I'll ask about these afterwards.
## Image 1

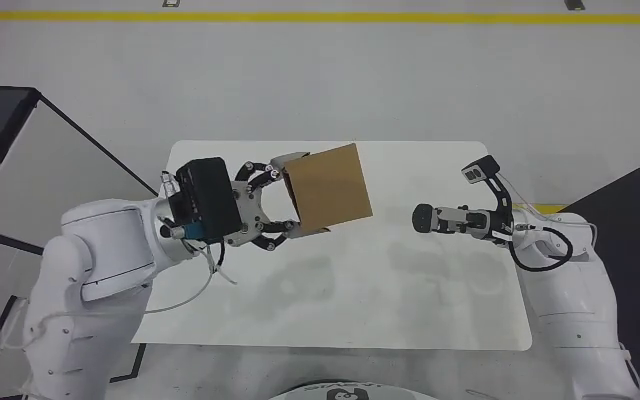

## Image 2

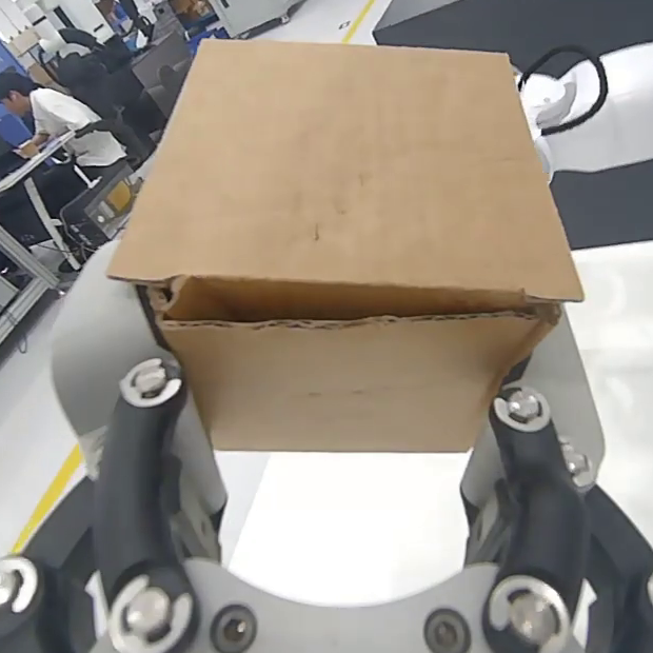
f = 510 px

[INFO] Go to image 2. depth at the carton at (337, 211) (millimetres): 98
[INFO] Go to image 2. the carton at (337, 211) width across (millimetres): 84
